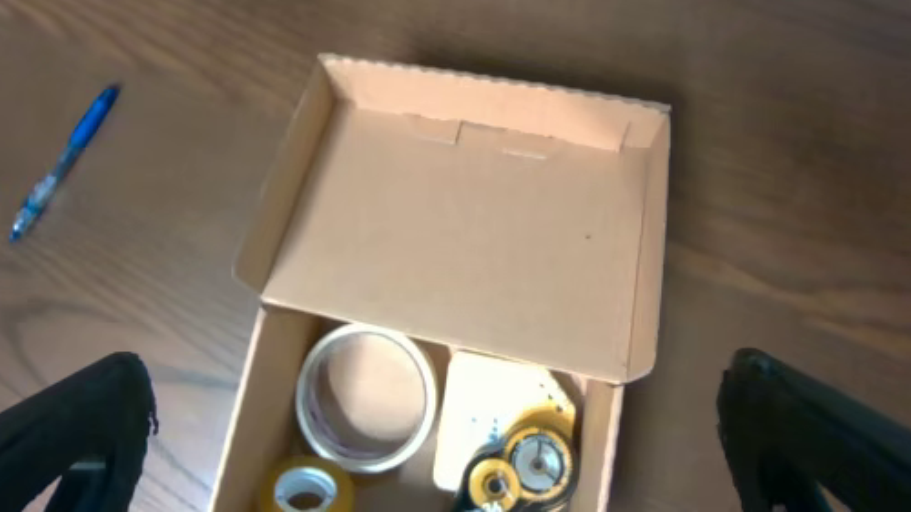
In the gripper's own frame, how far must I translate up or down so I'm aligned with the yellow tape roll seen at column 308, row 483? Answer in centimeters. 23.4 cm down.
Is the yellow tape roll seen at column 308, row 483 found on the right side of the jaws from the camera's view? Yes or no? No
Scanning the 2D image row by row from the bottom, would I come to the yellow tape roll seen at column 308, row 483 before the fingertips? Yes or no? Yes.
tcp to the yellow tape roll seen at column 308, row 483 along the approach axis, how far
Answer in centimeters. 16.8 cm.
